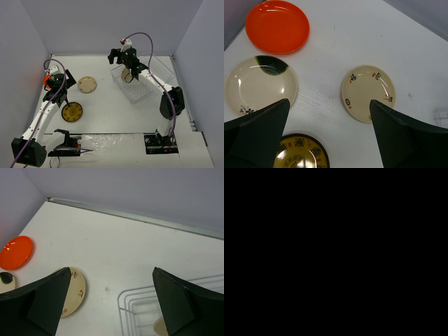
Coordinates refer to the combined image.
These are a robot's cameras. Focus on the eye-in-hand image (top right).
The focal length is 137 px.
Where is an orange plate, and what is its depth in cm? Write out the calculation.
Pixel: (277, 26)
Opposite edges: (245, 27), (309, 27)
Apparent size = 309 − 245 = 64 px
True size ≈ 15.2 cm
Distance = focal length × true size ÷ apparent size = 137 × 15.2 ÷ 64 = 32.5 cm
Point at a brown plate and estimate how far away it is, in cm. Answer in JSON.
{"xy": [299, 154], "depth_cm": 29.9}
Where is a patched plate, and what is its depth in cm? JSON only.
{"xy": [259, 84], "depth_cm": 31.3}
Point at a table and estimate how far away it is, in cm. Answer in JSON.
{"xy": [364, 38], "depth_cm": 40.3}
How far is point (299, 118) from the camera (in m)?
0.318
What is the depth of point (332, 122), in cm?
33.3
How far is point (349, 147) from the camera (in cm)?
32.8
